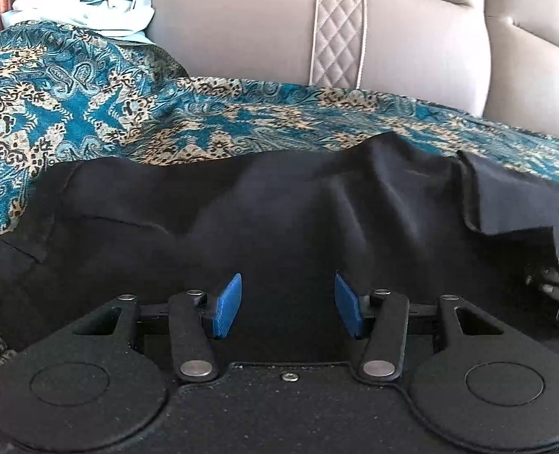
- Using depth, how far is pixel (70, 217) from pixel (327, 242)?
- ~192 millimeters
- Is the distance from the camera to pixel (525, 53) smaller than the distance from the camera to pixel (327, 242)? Return a boolean.
- false
- How far away from the viewer does pixel (70, 217) sit?
- ~198 millimeters
- Say how far pixel (439, 449) is from pixel (390, 204).
- ~210 millimeters
- Checking: how far is pixel (35, 210) from my camera right now?
- ~203 millimeters
- Report the depth value at pixel (65, 304).
- ~158 millimeters
- Given pixel (439, 449) and pixel (390, 204), return the one closer to the camera.
- pixel (439, 449)
